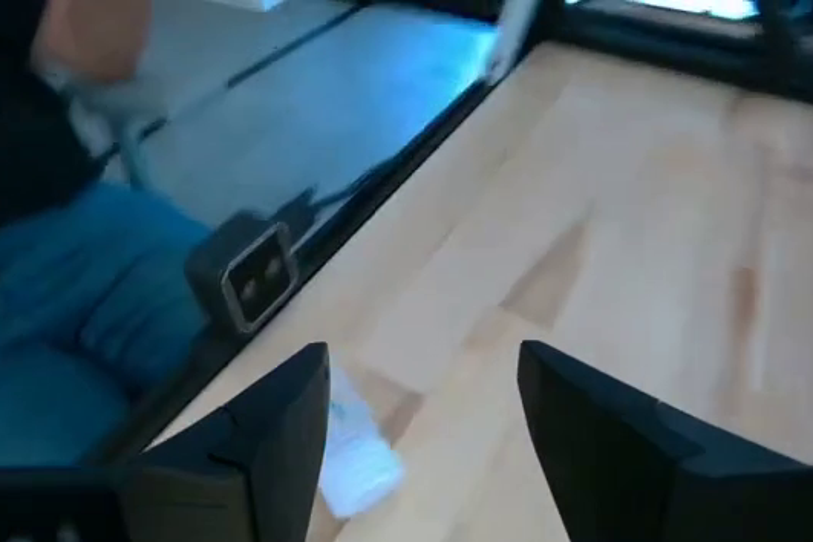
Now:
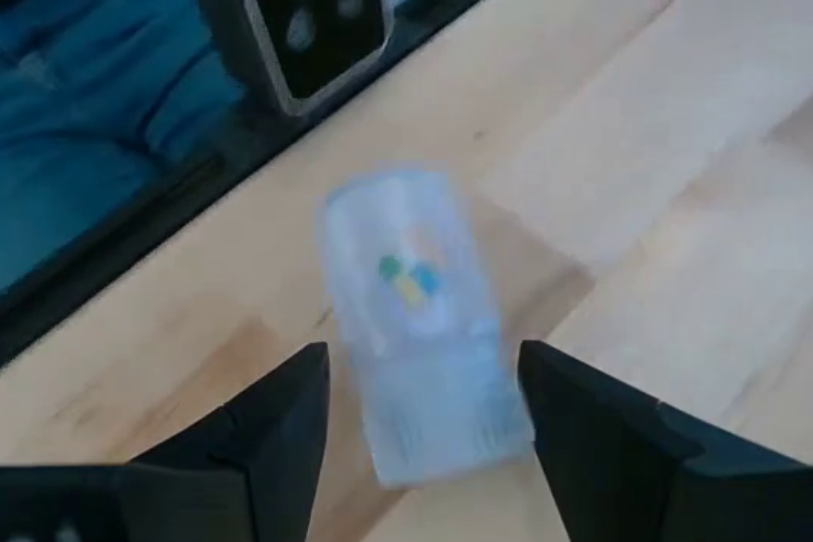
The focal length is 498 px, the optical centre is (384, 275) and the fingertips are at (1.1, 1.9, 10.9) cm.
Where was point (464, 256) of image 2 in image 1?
[355, 398]
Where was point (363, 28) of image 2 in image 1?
[280, 279]
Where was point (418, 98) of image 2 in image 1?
[315, 310]
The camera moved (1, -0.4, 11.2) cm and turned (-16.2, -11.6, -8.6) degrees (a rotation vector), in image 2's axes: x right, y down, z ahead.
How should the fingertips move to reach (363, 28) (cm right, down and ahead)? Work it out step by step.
Same point in image 1: (280, 279)
Lens distortion: small
Corrected for the turn = (280, 279) rotated by (16.2, 11.6, 8.6) degrees = (392, 128)
Disparity in y = 128 - 28 = 100 px
Pixels from centre = 128 - 275 = -147 px
Depth = (focal length * move down - pixels from centre * move ahead) / disparity = (498 * (-0.4) - (-147) * 11.2) / 100 = (-199.2 - (-1646.4)) / 100 = 1447.2 / 100 = 14.5 cm
Right of the camera = (x - centre x) * depth / focal length = (363 - 384) * 14.5 / 498 = -0.6 cm
Down from the camera = (y - centre y) * depth / focal length = (28 - 275) * 14.5 / 498 = -7.2 cm
From the fingertips = (right, down, depth) - fingertips = (-0.6, -7.2, 14.5) - (1.1, 1.9, 10.9) = (-1.7, -9.1, 3.6) cm
Would closing now pinch that exact spot? no
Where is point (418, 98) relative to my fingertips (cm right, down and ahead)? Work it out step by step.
Same point in image 1: (315, 310)
Lens distortion: small
Corrected for the turn = (315, 310) rotated by (16.2, 11.6, 8.6) degrees = (422, 165)
Disparity in y = 165 - 98 = 67 px
Pixels from centre = 165 - 275 = -110 px
Depth = (focal length * move down - pixels from centre * move ahead) / disparity = (498 * (-0.4) - (-110) * 11.2) / 67 = (-199.2 - (-1232)) / 67 = 1032.8 / 67 = 15.4 cm
Right of the camera = (x - centre x) * depth / focal length = (418 - 384) * 15.4 / 498 = 1.1 cm
Down from the camera = (y - centre y) * depth / focal length = (98 - 275) * 15.4 / 498 = -5.5 cm
From the fingertips = (right, down, depth) - fingertips = (1.1, -5.5, 15.4) - (1.1, 1.9, 10.9) = (0.0, -7.4, 4.5) cm
Would closing now pinch that exact spot? no
